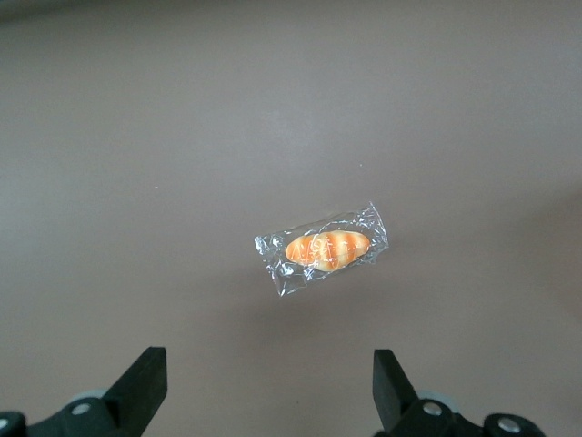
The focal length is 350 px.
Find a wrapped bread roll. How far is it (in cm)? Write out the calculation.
Position in the image: (326, 250)
Edge pixels: (287, 258), (370, 244)
Apparent span = √((370 - 287)² + (258 - 244)²) = 84 px
True span ≈ 13.2 cm
Distance = focal length · true span / apparent span = 350 · 13.2 / 84 = 55.0 cm
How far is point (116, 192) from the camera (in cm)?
56.5
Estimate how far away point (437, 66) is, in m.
0.53
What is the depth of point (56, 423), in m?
0.10
